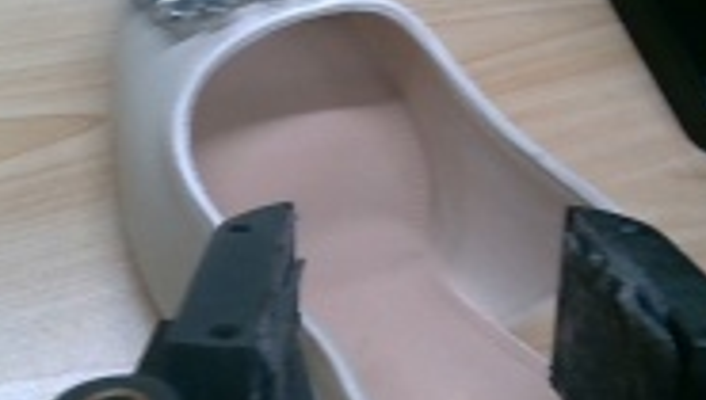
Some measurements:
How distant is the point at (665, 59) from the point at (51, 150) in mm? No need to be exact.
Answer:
About 176 mm.
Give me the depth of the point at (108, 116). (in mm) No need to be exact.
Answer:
About 203 mm.
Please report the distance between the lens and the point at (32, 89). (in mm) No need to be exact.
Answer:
About 202 mm.
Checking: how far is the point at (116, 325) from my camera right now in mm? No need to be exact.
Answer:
About 180 mm.
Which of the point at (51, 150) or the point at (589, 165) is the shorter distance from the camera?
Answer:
The point at (51, 150).
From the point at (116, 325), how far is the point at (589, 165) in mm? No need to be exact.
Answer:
About 136 mm.
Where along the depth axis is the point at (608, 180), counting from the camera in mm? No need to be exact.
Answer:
About 235 mm.
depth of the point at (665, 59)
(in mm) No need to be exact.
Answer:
About 251 mm.
